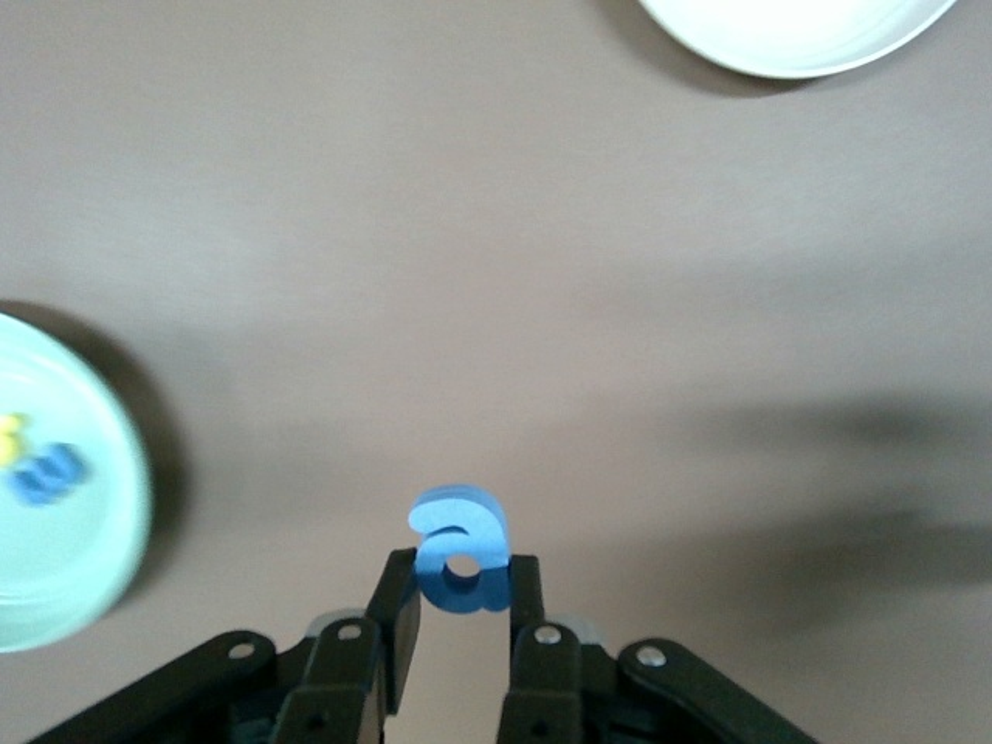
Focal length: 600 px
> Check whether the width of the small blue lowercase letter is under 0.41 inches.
No
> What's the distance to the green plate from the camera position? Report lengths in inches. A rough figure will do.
Around 14 inches
